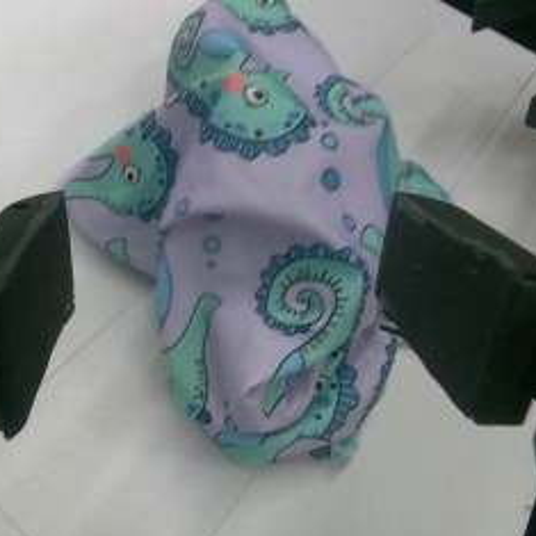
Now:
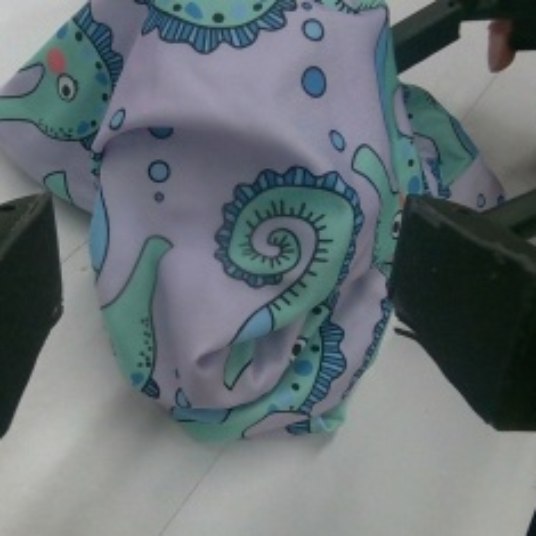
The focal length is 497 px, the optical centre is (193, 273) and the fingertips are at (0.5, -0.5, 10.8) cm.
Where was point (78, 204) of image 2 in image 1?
[135, 265]
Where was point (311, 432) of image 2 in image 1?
[331, 457]
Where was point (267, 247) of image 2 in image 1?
[297, 304]
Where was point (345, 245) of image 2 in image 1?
[357, 302]
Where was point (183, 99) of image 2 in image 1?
[233, 193]
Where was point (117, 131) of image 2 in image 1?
[182, 216]
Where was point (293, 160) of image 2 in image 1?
[316, 239]
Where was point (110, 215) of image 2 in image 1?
[173, 278]
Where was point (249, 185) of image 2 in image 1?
[282, 256]
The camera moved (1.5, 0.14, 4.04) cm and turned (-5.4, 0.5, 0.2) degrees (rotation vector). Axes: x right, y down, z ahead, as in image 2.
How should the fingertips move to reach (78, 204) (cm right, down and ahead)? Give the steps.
Same point in image 1: (135, 265)
Lens distortion: small
Without the rotation = (135, 265) rotated by (5.4, -0.5, -0.2) degrees = (130, 218)
Disparity in x = 130 - 78 = 52 px
Pixels from centre = 130 - 193 = -63 px
Depth = (focal length * move right - pixels from centre * move ahead) / disparity = (497 * 1.5 - (-63) * 4.04) / 52 = (745.5 - (-254.52)) / 52 = 1000.02 / 52 = 19.2 cm
Right of the camera = (x - centre x) * depth / focal length = (78 - 193) * 19.2 / 497 = -4.4 cm
Down from the camera = (y - centre y) * depth / focal length = (204 - 273) * 19.2 / 497 = -2.7 cm
Offset = (right, down, depth) - fingertips = (-4.4, -2.7, 19.2) - (0.5, -0.5, 10.8) = (-4.9, -2.2, 8.4) cm
Would the fingertips close on that exact spot? no
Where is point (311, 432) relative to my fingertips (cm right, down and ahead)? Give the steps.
Same point in image 1: (331, 457)
Lens distortion: small
Without the rotation = (331, 457) rotated by (5.4, -0.5, -0.2) degrees = (323, 405)
Disparity in y = 405 - 432 = -27 px
Pixels from centre = 405 - 273 = 132 px
Depth = (focal length * move down - pixels from centre * move ahead) / disparity = (497 * 0.14 - 132 * 4.04) / (-27) = (69.58 - 533.28) / (-27) = -463.7 / (-27) = 17.2 cm
Right of the camera = (x - centre x) * depth / focal length = (311 - 193) * 17.2 / 497 = 4.1 cm
Down from the camera = (y - centre y) * depth / focal length = (432 - 273) * 17.2 / 497 = 5.5 cm
Offset = (right, down, depth) - fingertips = (4.1, 5.5, 17.2) - (0.5, -0.5, 10.8) = (3.6, 6.0, 6.4) cm
Would the fingertips close on that exact spot? no
